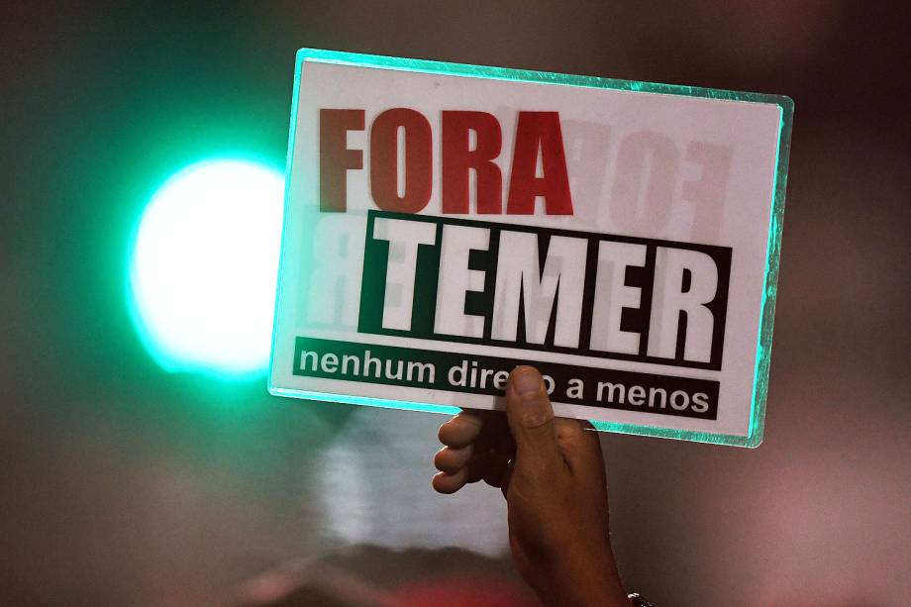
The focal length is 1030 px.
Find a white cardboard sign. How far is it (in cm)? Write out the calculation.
Position in the image: (531, 244)
Edges: (285, 216), (776, 271)
Size in the image = √((776 - 285)² + (271 - 216)²) = 494 px
Real size ≈ 30.2 cm
Distance = focal length × real size / size in the image = 1030 × 30.2 / 494 = 63.0 cm
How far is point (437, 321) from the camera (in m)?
0.627
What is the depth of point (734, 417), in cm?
62.7
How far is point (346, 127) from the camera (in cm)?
63.6
